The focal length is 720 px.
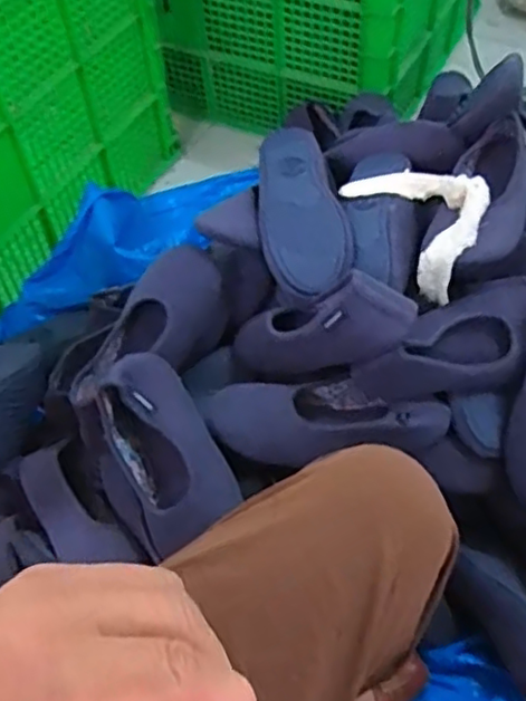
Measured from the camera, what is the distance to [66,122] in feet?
3.718

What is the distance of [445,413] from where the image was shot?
758mm

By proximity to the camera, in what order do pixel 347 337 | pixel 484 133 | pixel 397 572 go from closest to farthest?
pixel 397 572, pixel 347 337, pixel 484 133

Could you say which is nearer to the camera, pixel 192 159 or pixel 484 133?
pixel 484 133

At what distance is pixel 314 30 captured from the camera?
123.5 cm

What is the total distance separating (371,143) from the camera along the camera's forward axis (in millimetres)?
932

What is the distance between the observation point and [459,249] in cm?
76.2

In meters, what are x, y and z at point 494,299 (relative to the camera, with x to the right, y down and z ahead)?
(0.258, -0.057, 0.794)

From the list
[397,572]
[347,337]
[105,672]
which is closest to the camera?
[105,672]

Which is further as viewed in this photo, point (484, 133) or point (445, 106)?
point (445, 106)

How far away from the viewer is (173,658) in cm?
21.9

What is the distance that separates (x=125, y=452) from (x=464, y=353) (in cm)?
37.7

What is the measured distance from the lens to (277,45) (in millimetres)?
1297

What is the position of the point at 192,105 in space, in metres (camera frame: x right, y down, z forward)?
(-0.141, -0.493, 1.456)

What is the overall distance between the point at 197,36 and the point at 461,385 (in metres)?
0.882

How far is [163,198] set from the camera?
1.315 m

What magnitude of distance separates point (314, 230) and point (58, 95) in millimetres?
515

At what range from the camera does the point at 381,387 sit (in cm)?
77.2

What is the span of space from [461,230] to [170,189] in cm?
72.1

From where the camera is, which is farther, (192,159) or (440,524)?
(192,159)

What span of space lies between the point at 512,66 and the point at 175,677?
0.801 m

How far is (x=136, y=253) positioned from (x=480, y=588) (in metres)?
0.728

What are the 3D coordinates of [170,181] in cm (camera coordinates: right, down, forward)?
(-17.5, -32.1, 137.3)
